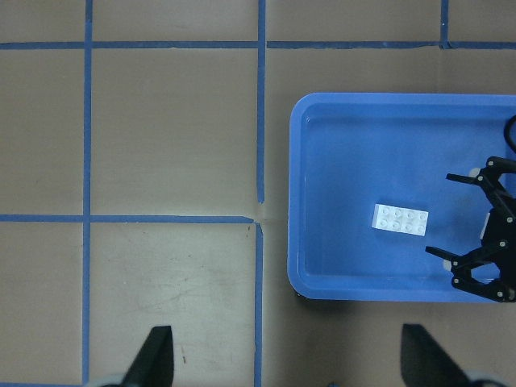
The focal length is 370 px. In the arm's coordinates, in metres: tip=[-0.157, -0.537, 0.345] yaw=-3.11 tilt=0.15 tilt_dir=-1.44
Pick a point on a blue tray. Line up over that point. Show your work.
Blue tray: pixel (366, 149)
Where the gripper would land: (275, 246)
Offset right in the picture ≈ 0.125 m
Offset up in the picture ≈ 0.129 m
Picture right, in the arm's axes = (cos(yaw), sin(yaw)) = (cos(-3.11), sin(-3.11)) = (-1.000, -0.032)
Picture up, in the arm's axes = (-sin(yaw), cos(yaw)) = (0.032, -1.000)
Move = offset right × picture right + offset up × picture up = 0.125 × (-1.000, -0.032) + 0.129 × (0.032, -1.000) = (-0.121, -0.133) m
New position = tip + move = (-0.157, -0.537) + (-0.121, -0.133) = (-0.278, -0.670) m
Distance to move = √((-0.121)² + (-0.133)²) = 0.180 m
Lined up to begin with (within 0.02 m)? 0.180 ≥ 0.02, so no
